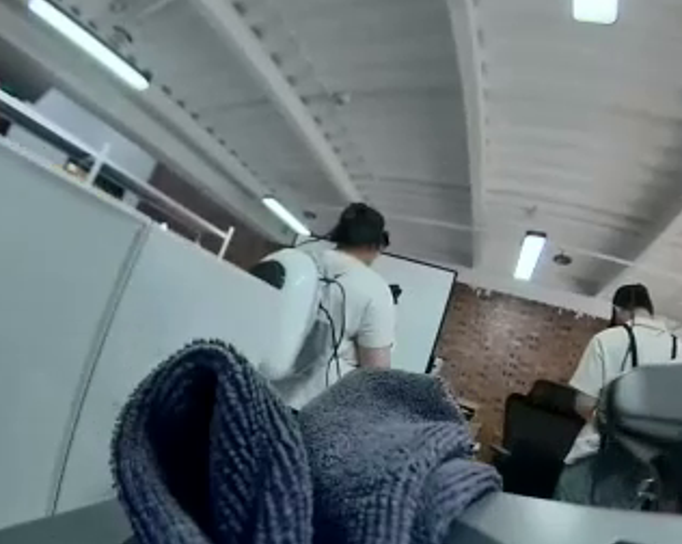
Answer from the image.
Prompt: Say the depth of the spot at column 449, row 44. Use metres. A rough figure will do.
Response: 1.82

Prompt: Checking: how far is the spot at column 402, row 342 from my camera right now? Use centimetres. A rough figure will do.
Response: 206

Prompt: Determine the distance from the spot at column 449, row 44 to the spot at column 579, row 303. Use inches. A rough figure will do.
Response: 159

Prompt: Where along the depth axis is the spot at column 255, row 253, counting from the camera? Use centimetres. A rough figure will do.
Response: 523

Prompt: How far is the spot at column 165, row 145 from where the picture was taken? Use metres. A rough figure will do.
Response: 3.55

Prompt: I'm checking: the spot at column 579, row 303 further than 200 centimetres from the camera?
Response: yep

